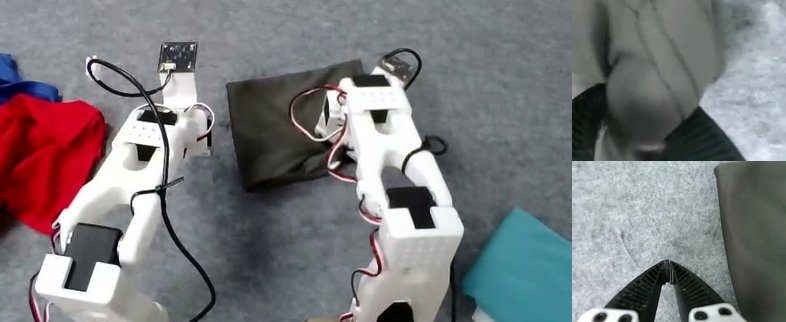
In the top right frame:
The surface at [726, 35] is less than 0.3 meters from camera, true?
yes

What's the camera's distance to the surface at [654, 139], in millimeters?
110 millimeters

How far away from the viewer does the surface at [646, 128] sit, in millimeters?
112 millimeters

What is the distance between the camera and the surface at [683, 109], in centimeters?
11.1 centimeters

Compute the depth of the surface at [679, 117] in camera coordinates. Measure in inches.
4.4 inches

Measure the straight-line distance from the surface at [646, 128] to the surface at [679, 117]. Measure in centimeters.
1.2 centimeters

